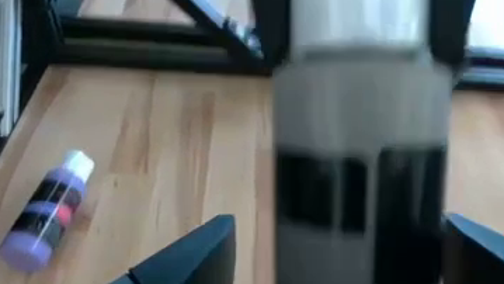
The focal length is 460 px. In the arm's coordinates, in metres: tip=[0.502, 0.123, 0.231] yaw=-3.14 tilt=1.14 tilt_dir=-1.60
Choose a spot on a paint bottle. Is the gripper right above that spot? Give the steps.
Paint bottle: at (45, 218)
Going straight down, the gripper lands at: (348, 237)
Gap right in the image: about -0.191 m
Gap up in the image: about 0.142 m
Image right, in the arm's axes = (cos(yaw), sin(yaw)) = (cos(-3.14), sin(-3.14)) = (-1.000, -0.002)
Image up, in the arm's axes = (-sin(yaw), cos(yaw)) = (0.002, -1.000)
Move = gap right * image right + gap up * image up = -0.191 * (-1.000, -0.002) + 0.142 * (0.002, -1.000) = (0.191, -0.142) m
Target = tip + move = (0.502, 0.123) + (0.191, -0.142) = (0.693, -0.019) m
Distance to move = sqrt(0.191^2 + (-0.142)^2) = 0.238 m
Lined up (within 0.02 m)? 0.238 >= 0.02, so no
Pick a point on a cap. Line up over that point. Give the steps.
Cap: at (76, 163)
Going straight down, the gripper lands at: (348, 237)
Gap right in the image: about -0.189 m
Gap up in the image: about 0.200 m
Image right, in the arm's axes = (cos(yaw), sin(yaw)) = (cos(-3.14), sin(-3.14)) = (-1.000, -0.002)
Image up, in the arm's axes = (-sin(yaw), cos(yaw)) = (0.002, -1.000)
Move = gap right * image right + gap up * image up = -0.189 * (-1.000, -0.002) + 0.200 * (0.002, -1.000) = (0.189, -0.200) m
Target = tip + move = (0.502, 0.123) + (0.189, -0.200) = (0.691, -0.077) m
Distance to move = sqrt(0.189^2 + (-0.200)^2) = 0.275 m
Lined up already (within 0.02 m)? 0.275 >= 0.02, so no
